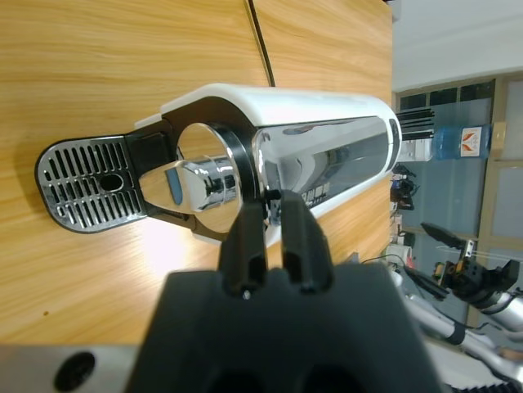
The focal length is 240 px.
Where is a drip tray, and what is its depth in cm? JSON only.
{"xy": [86, 179], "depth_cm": 21.7}
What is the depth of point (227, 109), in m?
0.135
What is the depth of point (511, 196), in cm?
177.1
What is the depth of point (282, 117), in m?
0.137
